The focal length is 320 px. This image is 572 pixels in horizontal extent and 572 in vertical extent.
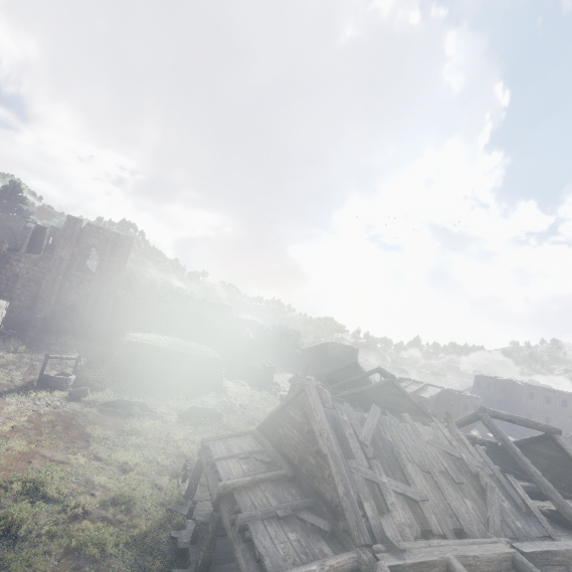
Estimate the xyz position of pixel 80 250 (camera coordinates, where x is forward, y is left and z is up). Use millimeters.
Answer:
(31132, 19809, 3238)

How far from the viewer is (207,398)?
82.8 ft

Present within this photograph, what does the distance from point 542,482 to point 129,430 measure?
65.2 feet

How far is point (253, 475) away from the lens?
10.6 meters

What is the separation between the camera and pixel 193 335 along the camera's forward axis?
36.1 meters

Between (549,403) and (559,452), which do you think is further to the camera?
(549,403)

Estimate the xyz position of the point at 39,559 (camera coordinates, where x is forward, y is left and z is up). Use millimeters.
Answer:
(8835, 7074, -7886)

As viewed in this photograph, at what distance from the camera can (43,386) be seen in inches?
778

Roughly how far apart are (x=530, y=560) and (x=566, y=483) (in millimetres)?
9473

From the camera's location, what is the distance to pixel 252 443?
13902mm

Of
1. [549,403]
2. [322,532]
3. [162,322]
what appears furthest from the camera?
[549,403]

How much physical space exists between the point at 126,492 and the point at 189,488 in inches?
101

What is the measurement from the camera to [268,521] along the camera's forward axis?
28.1ft

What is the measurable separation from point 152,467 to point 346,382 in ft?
61.5

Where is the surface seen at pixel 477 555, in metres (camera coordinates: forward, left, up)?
(7.98, -4.91, -6.96)

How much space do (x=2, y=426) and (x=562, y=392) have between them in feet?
190

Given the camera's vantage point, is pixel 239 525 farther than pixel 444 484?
No

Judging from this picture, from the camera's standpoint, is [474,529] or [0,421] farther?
[0,421]

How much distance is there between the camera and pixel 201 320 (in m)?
36.4

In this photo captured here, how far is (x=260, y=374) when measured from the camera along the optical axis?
40179mm

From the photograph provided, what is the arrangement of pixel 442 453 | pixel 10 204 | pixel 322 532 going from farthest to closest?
pixel 10 204 → pixel 442 453 → pixel 322 532

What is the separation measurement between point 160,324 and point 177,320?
1.89m

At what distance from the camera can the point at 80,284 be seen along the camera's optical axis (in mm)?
30945
